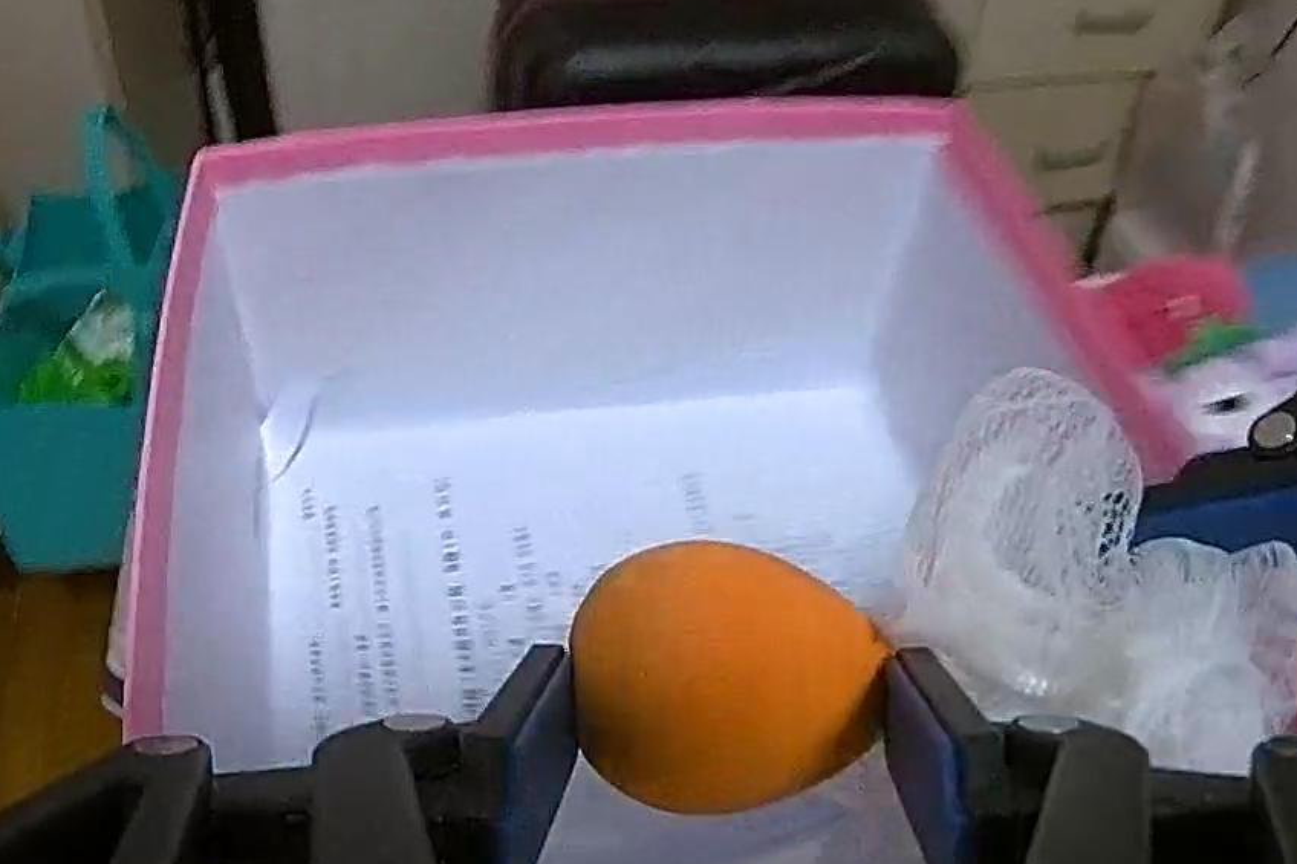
Input: Would a ruler show the orange ball as wider than 7 cm? Write 1 for yes and 0 for no.
Output: 0
Input: how far the orange ball at <721, 673> from the teal bag at <49, 465>
Tell me briefly.
Output: Estimated: 76.4 cm.
Input: Would you say the teal bag or the orange ball is farther from the camera? Answer in a sentence.
Output: My answer is the teal bag.
